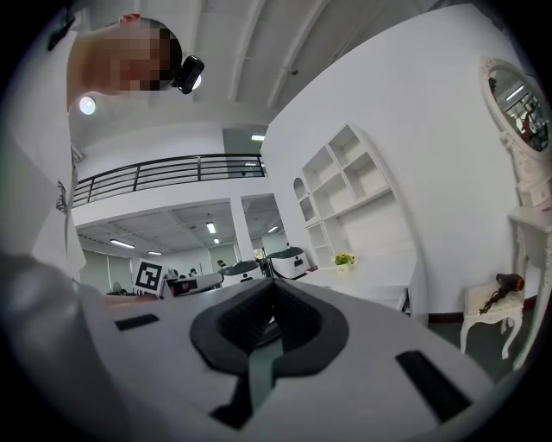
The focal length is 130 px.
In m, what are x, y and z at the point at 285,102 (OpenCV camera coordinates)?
(0.385, -4.305, 3.958)

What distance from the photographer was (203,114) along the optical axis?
2973 mm

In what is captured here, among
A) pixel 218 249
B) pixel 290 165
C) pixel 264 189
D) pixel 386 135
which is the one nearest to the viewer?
pixel 386 135

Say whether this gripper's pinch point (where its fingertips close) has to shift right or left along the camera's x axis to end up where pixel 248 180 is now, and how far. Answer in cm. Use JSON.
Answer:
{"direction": "left", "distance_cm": 58.1}

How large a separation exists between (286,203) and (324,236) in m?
1.095

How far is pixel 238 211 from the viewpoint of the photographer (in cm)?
250.4

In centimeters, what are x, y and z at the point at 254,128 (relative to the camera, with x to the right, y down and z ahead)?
(-67.2, -285.7, 370.4)

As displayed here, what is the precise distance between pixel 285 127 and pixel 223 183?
161.5 cm

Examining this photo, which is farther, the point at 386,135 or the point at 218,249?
the point at 218,249

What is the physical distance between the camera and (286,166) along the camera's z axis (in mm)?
2241

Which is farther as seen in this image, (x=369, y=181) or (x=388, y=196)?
(x=369, y=181)

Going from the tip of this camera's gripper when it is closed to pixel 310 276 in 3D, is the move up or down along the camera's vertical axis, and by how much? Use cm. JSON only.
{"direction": "down", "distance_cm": 54.5}

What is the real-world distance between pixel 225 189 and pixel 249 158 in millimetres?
1361

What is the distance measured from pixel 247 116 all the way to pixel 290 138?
2683 millimetres

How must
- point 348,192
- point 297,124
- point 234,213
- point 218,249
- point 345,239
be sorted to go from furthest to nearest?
1. point 218,249
2. point 234,213
3. point 297,124
4. point 345,239
5. point 348,192

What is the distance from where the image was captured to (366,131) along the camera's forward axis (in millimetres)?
933

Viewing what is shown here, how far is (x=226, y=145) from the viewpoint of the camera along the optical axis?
4.168m

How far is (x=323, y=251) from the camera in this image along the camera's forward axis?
1.472 metres

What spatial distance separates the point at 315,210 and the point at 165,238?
5.391 m

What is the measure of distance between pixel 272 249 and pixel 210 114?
5405 millimetres

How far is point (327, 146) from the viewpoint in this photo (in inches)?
42.93

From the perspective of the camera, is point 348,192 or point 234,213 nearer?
point 348,192

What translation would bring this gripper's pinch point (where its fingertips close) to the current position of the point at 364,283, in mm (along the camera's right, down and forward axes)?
(528, 340, 522)

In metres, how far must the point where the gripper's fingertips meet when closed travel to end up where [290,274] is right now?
1.770

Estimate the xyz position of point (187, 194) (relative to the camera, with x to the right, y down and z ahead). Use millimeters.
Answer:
(-1725, -432, 2249)

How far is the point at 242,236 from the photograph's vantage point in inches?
94.16

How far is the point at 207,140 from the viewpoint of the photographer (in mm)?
3109
